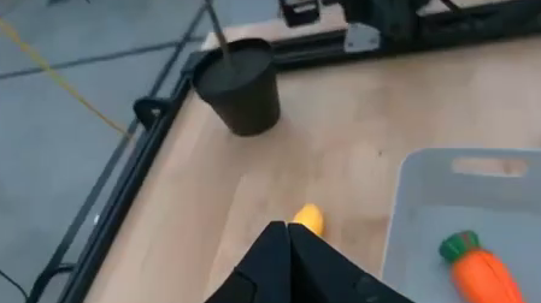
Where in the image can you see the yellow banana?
[309, 217]

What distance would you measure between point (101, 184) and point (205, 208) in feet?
5.384

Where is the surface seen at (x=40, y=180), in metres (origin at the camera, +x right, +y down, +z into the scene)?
(-1.300, 0.165, 2.134)

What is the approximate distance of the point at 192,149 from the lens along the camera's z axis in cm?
57.8

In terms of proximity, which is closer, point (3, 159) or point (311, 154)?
point (311, 154)

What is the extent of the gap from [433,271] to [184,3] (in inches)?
126.66

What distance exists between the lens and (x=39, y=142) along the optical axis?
2.417 m

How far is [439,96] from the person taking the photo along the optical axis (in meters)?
0.498

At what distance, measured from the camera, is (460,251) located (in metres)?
0.327

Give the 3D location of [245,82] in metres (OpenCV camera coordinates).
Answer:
(-0.031, -0.084, 0.481)

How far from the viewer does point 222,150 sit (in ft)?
1.821

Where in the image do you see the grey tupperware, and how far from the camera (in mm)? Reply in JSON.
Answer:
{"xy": [493, 201], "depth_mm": 367}

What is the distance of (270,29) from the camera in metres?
0.725

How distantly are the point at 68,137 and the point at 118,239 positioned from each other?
2138 millimetres

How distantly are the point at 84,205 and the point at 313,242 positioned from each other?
201.0 cm

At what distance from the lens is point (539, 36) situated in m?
0.517

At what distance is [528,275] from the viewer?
0.322 metres

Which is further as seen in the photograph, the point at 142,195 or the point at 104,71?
the point at 104,71

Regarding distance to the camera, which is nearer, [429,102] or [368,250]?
[368,250]
